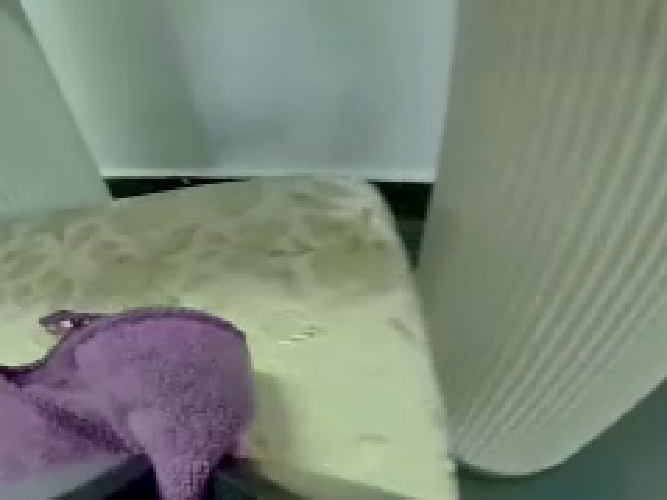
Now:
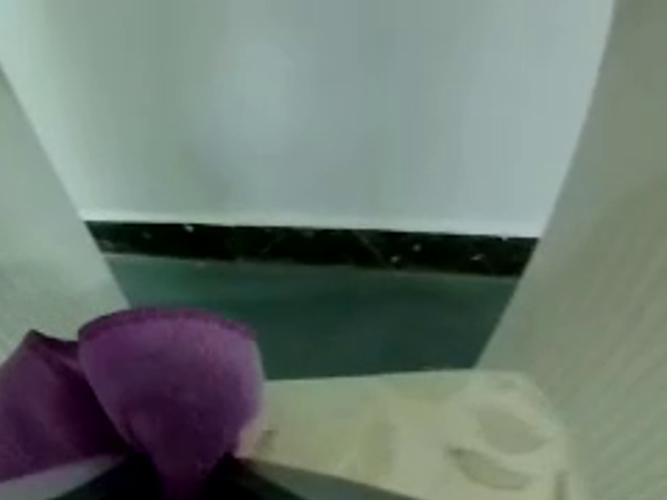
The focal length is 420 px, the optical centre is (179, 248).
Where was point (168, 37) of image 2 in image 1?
[166, 14]
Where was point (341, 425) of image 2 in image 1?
[227, 187]
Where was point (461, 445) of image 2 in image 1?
[294, 191]
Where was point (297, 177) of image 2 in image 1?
[274, 133]
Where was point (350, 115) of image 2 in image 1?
[315, 78]
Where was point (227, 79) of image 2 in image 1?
[214, 49]
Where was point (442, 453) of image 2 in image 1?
[282, 194]
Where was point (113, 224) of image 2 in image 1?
[125, 179]
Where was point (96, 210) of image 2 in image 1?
[112, 167]
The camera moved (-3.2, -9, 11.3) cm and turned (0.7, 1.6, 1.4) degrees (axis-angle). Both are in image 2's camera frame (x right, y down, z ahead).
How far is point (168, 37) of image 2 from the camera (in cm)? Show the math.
Match in image 1: (166, 14)
Lens distortion: too large to triangulate
Depth by eye ≈ 49.8 cm
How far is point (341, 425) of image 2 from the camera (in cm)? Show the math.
Match in image 1: (227, 187)
Lens distortion: too large to triangulate
Depth by eye ≈ 12.5 cm
